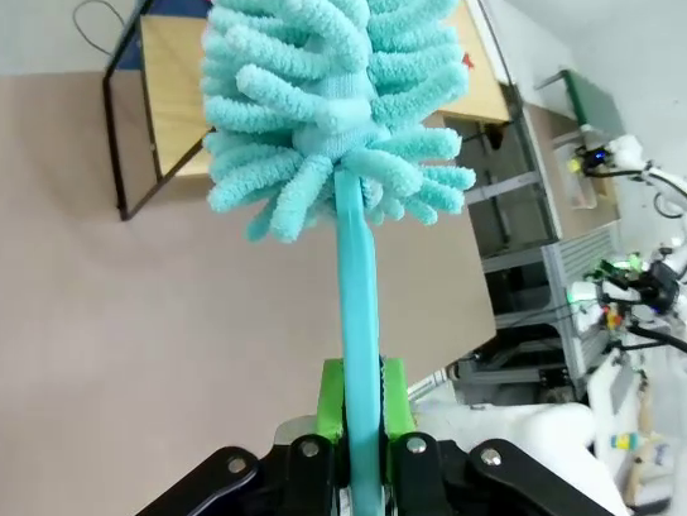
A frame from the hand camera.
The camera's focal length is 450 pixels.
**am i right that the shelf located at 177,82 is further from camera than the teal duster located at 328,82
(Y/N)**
Y

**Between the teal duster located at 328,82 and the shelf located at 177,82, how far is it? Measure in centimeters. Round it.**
41

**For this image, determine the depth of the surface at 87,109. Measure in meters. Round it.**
0.54

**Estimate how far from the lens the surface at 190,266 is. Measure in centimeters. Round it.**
61

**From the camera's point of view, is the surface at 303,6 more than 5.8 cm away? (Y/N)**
Y

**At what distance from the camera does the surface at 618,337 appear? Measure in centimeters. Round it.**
244

